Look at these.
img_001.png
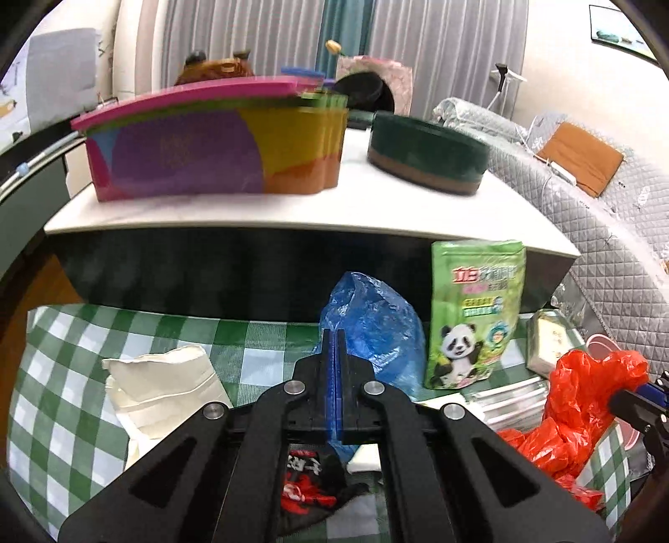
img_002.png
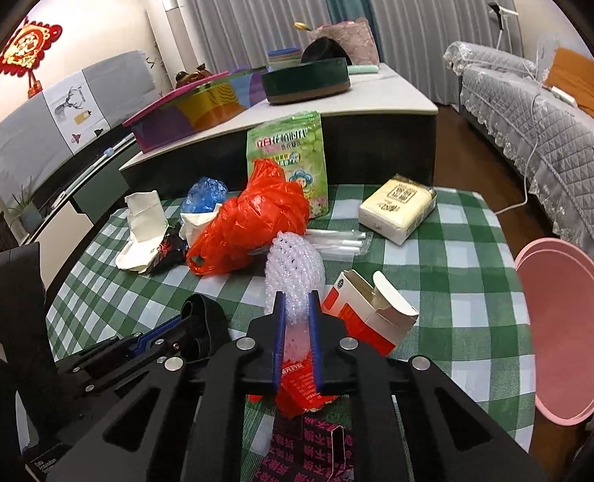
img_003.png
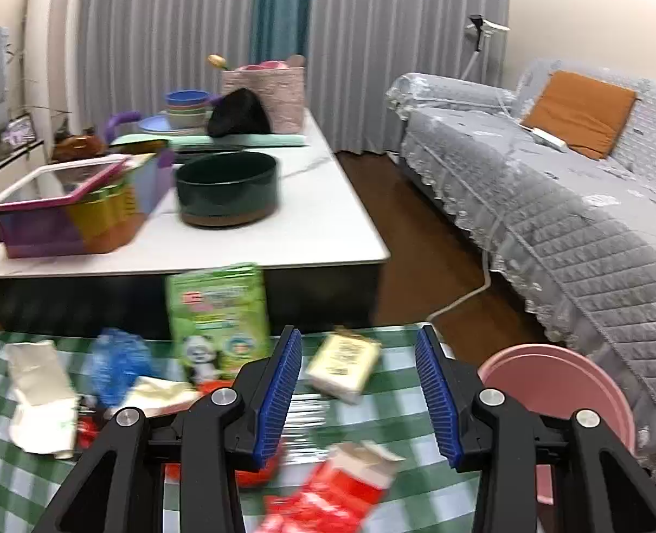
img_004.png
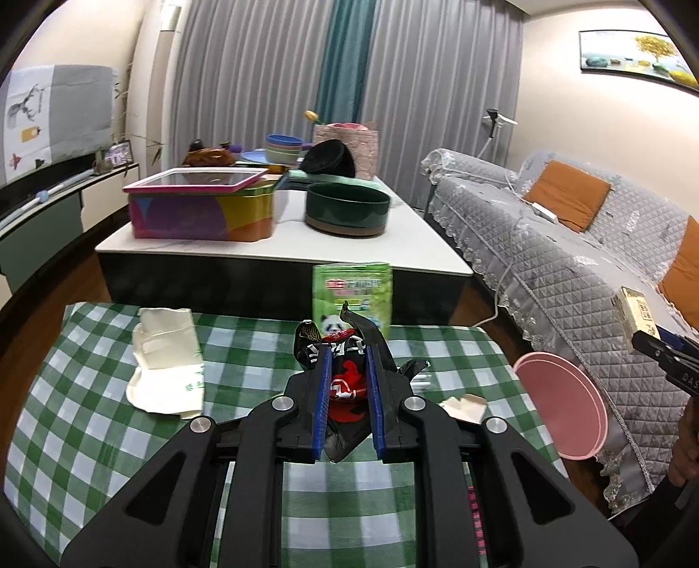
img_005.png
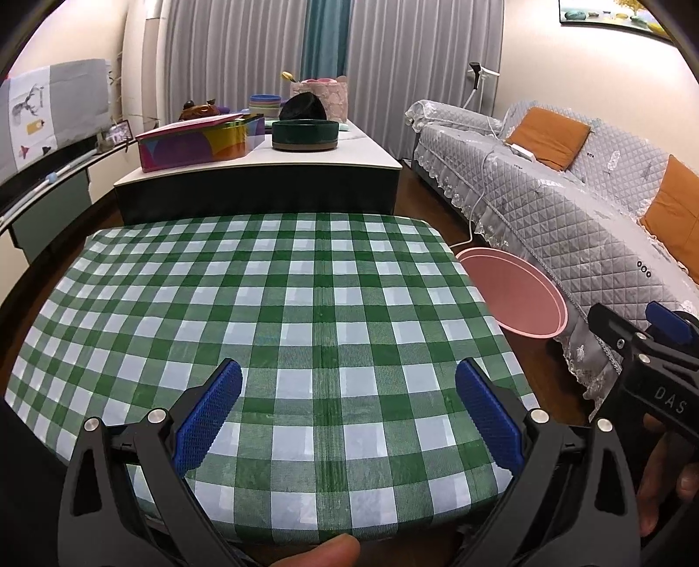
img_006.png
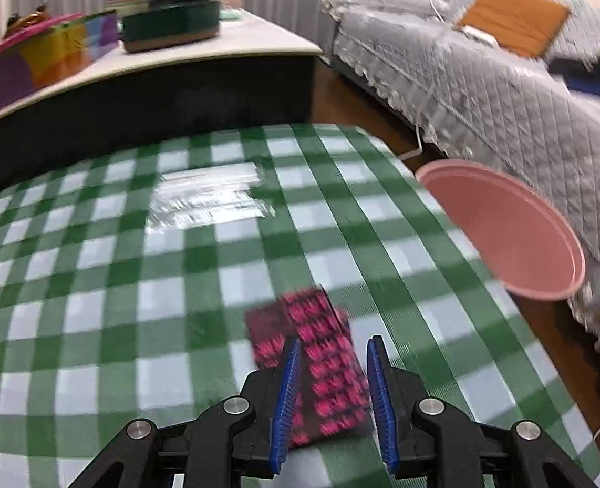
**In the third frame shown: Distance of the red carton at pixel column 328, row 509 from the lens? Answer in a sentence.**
The estimated depth of the red carton at pixel column 328, row 509 from the camera is 8.2 in.

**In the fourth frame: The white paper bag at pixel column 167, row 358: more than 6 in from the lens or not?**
yes

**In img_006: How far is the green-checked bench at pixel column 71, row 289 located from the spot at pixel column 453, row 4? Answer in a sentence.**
The segment joining the green-checked bench at pixel column 71, row 289 and the spot at pixel column 453, row 4 has a length of 83.4 in.

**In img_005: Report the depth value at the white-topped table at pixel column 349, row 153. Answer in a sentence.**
Looking through the camera, the white-topped table at pixel column 349, row 153 is about 19.5 in away.

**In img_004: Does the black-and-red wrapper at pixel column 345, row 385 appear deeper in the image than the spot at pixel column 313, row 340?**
no

